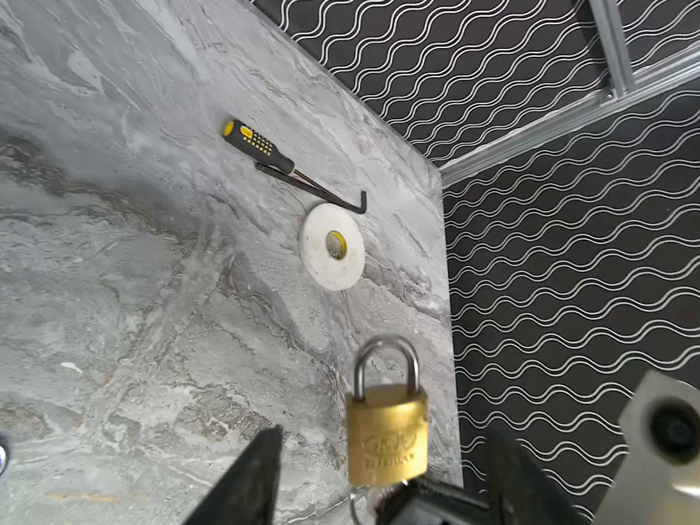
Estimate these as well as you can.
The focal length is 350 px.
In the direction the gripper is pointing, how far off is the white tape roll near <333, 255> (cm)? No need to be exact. Around 39cm forward.
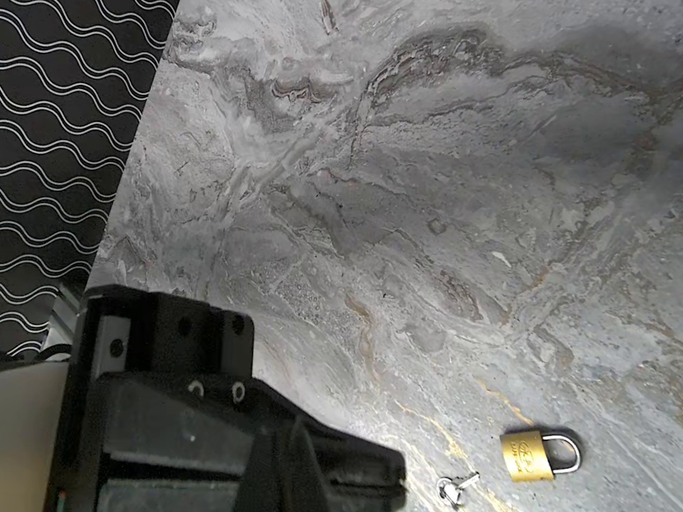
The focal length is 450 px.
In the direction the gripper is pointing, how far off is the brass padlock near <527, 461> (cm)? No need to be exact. Around 11cm forward.
